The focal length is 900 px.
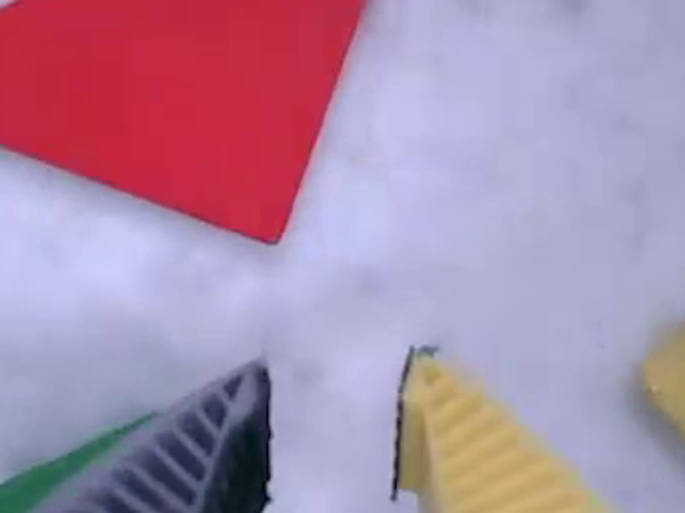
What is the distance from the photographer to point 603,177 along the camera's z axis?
14.7cm

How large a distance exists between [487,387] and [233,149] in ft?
0.197

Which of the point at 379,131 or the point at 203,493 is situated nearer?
the point at 203,493

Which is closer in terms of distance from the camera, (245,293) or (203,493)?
(203,493)

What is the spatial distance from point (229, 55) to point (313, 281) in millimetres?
41

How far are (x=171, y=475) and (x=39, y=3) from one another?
0.080 meters

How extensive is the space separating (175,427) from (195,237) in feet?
0.160

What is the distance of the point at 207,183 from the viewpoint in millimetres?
146

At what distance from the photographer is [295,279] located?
0.155 meters

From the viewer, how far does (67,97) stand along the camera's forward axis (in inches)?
5.66

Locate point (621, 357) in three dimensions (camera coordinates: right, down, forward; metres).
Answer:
(0.047, 0.017, 0.155)

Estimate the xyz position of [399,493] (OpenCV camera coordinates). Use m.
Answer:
(0.010, 0.043, 0.164)

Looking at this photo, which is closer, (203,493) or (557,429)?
(203,493)

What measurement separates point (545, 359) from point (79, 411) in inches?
3.30

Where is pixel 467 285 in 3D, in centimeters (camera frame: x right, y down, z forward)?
(2.1, 0.5, 15.3)

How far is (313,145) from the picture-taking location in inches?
5.66

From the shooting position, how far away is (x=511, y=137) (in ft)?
0.478

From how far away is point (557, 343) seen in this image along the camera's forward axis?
0.155 metres

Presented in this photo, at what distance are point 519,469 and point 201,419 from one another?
3.9cm

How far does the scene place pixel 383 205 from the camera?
15.0 centimetres

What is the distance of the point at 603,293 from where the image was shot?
152mm
